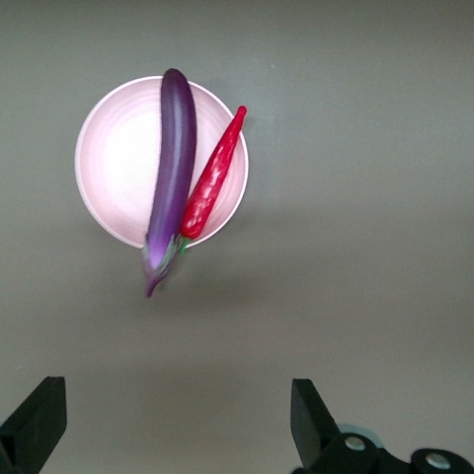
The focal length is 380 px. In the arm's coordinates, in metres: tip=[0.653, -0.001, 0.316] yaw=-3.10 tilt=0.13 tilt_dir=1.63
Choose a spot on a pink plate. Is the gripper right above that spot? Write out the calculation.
Pink plate: pixel (117, 158)
Spot straight below the gripper: (195, 240)
Offset right in the picture ≈ -0.092 m
Offset up in the picture ≈ 0.097 m
Picture right, in the arm's axes = (cos(yaw), sin(yaw)) = (cos(-3.10), sin(-3.10)) = (-0.999, -0.042)
Picture up, in the arm's axes = (-sin(yaw), cos(yaw)) = (0.042, -0.999)
Move = offset right × picture right + offset up × picture up = -0.092 × (-0.999, -0.042) + 0.097 × (0.042, -0.999) = (0.096, -0.093) m
Goal = tip + move = (0.653, -0.001) + (0.096, -0.093) = (0.749, -0.094) m
Distance to move = √(0.096² + (-0.093)²) = 0.134 m
Lined up (within 0.02 m)? 0.134 ≥ 0.02, so no
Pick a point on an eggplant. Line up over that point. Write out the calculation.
Eggplant: pixel (178, 118)
Spot straight below the gripper: (195, 240)
Offset right in the picture ≈ -0.014 m
Offset up in the picture ≈ 0.137 m
Picture right, in the arm's axes = (cos(yaw), sin(yaw)) = (cos(-3.10), sin(-3.10)) = (-0.999, -0.042)
Picture up, in the arm's axes = (-sin(yaw), cos(yaw)) = (0.042, -0.999)
Move = offset right × picture right + offset up × picture up = -0.014 × (-0.999, -0.042) + 0.137 × (0.042, -0.999) = (0.020, -0.136) m
Goal = tip + move = (0.653, -0.001) + (0.020, -0.136) = (0.673, -0.137) m
Distance to move = √(0.020² + (-0.136)²) = 0.137 m
Lined up to begin with (within 0.02 m)? 0.137 ≥ 0.02, so no
